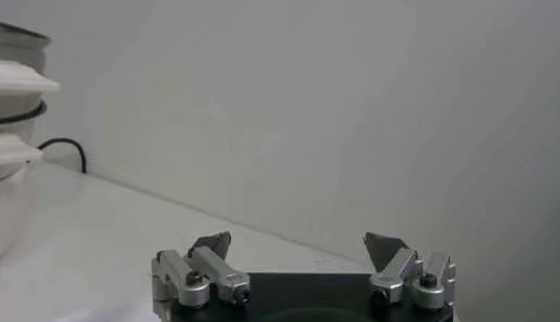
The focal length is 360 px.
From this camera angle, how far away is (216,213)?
57.5 cm

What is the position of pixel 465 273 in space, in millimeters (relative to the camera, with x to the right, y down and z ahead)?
(268, 163, 513)

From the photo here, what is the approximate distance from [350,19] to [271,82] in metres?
0.138

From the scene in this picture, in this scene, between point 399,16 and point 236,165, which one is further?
point 236,165

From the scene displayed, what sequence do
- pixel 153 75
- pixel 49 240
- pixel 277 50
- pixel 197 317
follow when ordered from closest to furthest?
1. pixel 197 317
2. pixel 49 240
3. pixel 277 50
4. pixel 153 75

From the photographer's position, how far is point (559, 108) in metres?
0.446

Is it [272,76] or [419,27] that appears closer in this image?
[419,27]

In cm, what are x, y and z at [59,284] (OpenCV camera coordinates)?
(-20.7, 11.6, 33.5)

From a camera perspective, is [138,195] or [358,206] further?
[138,195]

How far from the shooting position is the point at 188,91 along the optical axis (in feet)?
1.818

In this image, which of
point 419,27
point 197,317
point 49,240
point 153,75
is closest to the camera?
point 197,317

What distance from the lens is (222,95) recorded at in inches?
21.34

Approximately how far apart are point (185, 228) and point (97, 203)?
13.3cm

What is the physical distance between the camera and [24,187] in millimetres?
364

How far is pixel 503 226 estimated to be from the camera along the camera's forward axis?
48.9 centimetres

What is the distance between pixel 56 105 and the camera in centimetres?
61.2

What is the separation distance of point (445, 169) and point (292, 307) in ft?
1.354

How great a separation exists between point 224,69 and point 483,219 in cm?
42.8

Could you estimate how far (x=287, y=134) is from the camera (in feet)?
1.728

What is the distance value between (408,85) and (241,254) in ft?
1.041

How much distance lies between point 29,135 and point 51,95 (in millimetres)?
331

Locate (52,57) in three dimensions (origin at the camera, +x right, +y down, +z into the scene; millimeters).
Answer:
(-389, -176, 607)

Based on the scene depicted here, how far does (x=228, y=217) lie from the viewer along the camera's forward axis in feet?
1.876
